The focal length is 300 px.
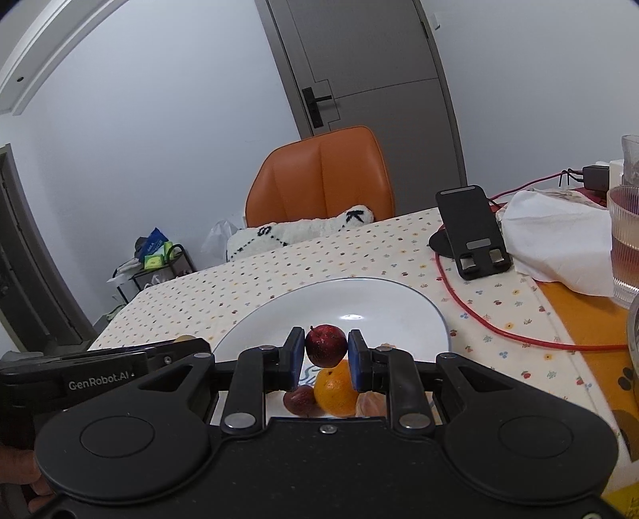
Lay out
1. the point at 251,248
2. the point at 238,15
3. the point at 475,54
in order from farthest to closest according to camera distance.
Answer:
1. the point at 238,15
2. the point at 475,54
3. the point at 251,248

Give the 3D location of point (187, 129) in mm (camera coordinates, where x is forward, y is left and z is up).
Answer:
(1544, 868, 824)

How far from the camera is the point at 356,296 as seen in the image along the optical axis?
29.1cm

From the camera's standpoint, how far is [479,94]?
1066 mm

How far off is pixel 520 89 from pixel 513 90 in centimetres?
5.2

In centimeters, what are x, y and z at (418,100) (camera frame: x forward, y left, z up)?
(143.6, -50.0, 91.0)

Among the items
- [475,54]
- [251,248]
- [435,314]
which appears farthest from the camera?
[475,54]

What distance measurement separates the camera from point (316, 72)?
4.541ft

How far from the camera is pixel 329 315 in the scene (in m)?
0.30

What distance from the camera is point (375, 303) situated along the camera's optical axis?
0.909ft

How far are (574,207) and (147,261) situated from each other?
2081 mm

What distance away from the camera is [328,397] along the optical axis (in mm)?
189

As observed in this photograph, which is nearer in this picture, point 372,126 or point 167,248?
point 372,126

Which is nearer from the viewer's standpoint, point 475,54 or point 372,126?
point 475,54

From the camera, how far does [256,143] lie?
159.6 centimetres

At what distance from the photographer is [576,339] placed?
0.586 feet

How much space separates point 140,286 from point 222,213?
3.248 feet

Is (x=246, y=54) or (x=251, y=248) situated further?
(x=246, y=54)

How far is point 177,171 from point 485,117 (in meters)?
1.77

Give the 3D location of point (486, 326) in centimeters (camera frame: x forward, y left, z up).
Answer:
(22.9, -13.6, -5.4)

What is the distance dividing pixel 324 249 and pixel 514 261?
0.957 feet

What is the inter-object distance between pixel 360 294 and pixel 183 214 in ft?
6.08

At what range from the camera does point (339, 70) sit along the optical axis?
1377 mm
